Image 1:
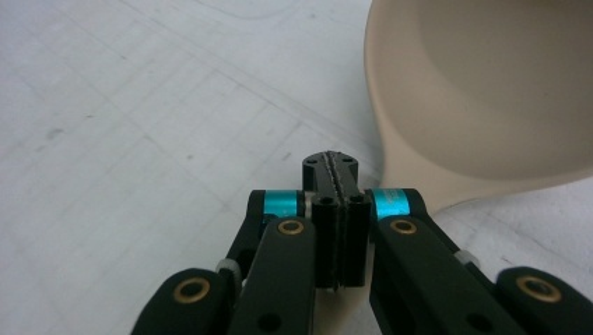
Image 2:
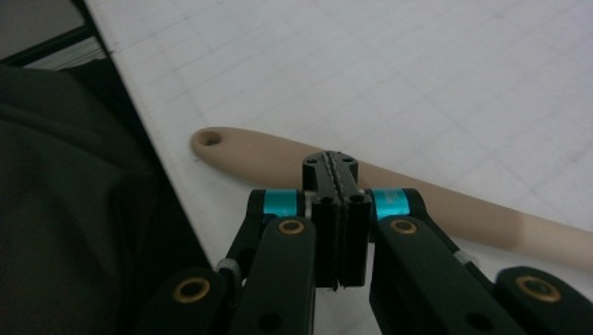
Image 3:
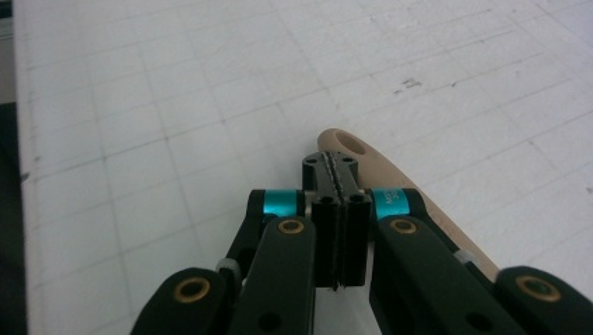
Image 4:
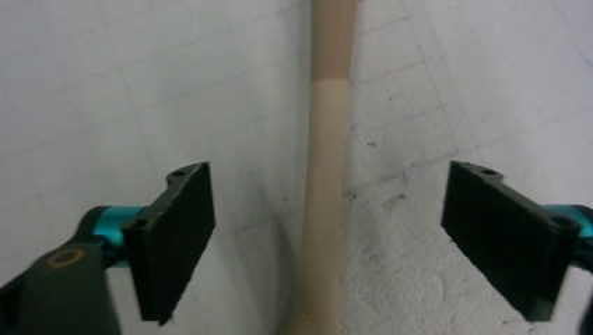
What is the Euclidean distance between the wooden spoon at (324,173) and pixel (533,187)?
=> 84 mm
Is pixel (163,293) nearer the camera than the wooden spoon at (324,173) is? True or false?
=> true
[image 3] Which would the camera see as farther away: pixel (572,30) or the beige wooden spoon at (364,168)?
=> pixel (572,30)
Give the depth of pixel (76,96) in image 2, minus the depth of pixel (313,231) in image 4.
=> 124 mm
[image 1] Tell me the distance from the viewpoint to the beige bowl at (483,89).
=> 95 mm
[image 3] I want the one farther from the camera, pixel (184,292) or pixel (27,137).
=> pixel (27,137)
